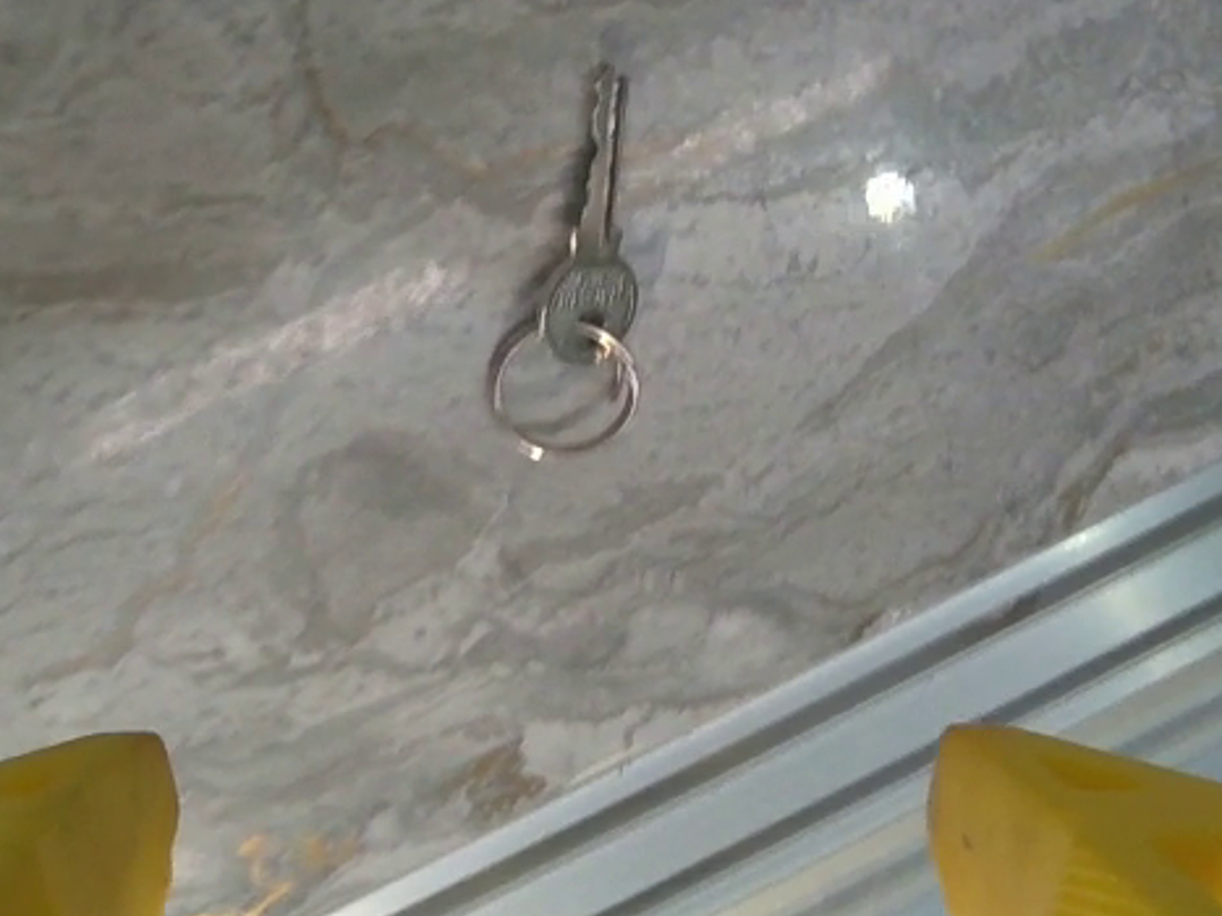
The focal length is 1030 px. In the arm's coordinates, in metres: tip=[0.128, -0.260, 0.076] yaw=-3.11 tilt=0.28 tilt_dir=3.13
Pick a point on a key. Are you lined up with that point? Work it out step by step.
Key: at (592, 289)
Where the gripper would land: (425, 454)
Offset right in the picture ~ 0.025 m
Offset up in the picture ~ 0.024 m
Picture right, in the arm's axes = (cos(yaw), sin(yaw)) = (cos(-3.11), sin(-3.11)) = (-1.000, -0.032)
Picture up, in the arm's axes = (-sin(yaw), cos(yaw)) = (0.032, -1.000)
Move = offset right * picture right + offset up * picture up = 0.025 * (-1.000, -0.032) + 0.024 * (0.032, -1.000) = (-0.024, -0.025) m
Target = tip + move = (0.128, -0.260) + (-0.024, -0.025) = (0.104, -0.285) m
Distance to move = sqrt((-0.024)**2 + (-0.025)**2) = 0.035 m
Lined up (within 0.02 m)? 0.035 >= 0.02, so no
